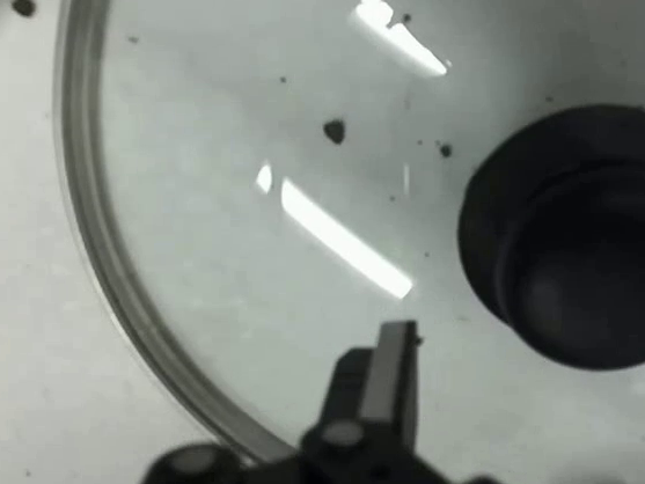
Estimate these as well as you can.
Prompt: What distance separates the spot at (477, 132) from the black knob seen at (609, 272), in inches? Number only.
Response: 2.4

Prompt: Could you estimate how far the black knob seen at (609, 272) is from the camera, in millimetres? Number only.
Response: 163

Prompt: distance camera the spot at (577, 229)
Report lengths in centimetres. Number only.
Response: 16.2

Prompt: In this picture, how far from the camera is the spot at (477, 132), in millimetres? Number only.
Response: 212

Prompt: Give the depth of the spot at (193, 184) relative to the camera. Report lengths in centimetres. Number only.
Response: 22.8

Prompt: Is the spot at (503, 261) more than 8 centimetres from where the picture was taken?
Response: yes

